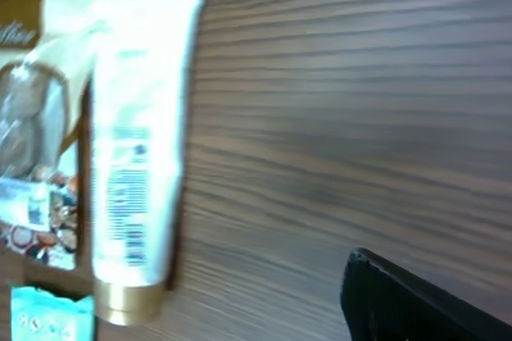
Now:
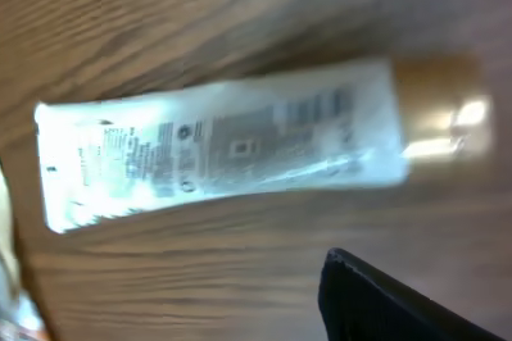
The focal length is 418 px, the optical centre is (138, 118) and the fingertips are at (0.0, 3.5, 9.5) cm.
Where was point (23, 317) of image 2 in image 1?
[64, 163]
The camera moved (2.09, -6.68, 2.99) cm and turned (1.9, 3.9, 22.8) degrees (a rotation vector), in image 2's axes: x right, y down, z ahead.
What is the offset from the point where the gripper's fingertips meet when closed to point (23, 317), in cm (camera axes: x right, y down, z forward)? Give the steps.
In image 1: (64, 163)
Lens distortion: small
With the camera's turn undone = (64, 163) rotated by (-1.9, -3.9, -22.8) degrees = (61, 209)
Disparity in y = 209 − 317 = -108 px
Pixels from centre = 209 − 118 = 91 px
Depth = (focal length × move down − pixels from centre × move ahead) ÷ disparity = (418 × (-6.68) − 91 × 2.99) ÷ (-108) = (-2792.24 − 272.09) ÷ (-108) = -3064.33 ÷ (-108) = 28.4 cm
Right of the camera = (x − centre x) × depth ÷ focal length = (23 − 138) × 28.4 ÷ 418 = -7.8 cm
Down from the camera = (y − centre y) × depth ÷ focal length = (317 − 118) × 28.4 ÷ 418 = 13.5 cm
Offset = (right, down, depth) − fingertips = (-7.8, 13.5, 28.4) − (0.0, 3.5, 9.5) = (-7.8, 10.0, 18.9) cm
If I closed now, would that point be between the fingertips? no
